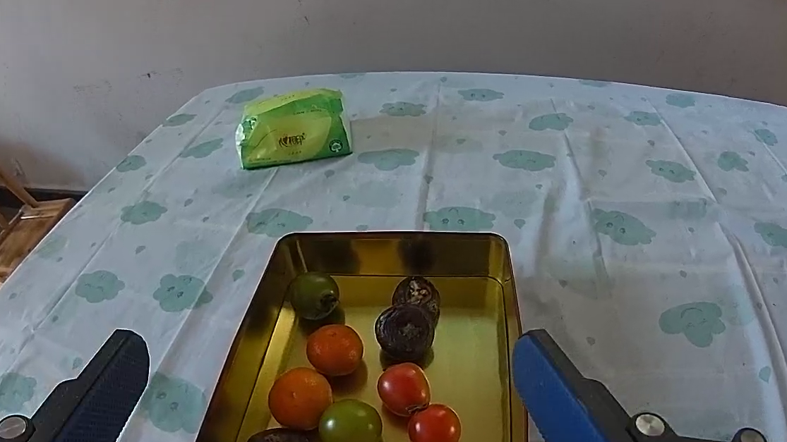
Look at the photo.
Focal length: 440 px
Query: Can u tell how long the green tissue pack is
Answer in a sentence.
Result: It's 13.5 centimetres long.
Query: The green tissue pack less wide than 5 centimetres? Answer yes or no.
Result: No.
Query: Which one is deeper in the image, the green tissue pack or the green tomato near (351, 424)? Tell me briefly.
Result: The green tissue pack, I'd say.
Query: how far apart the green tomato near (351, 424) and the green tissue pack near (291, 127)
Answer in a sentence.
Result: That's roughly 35.5 centimetres.
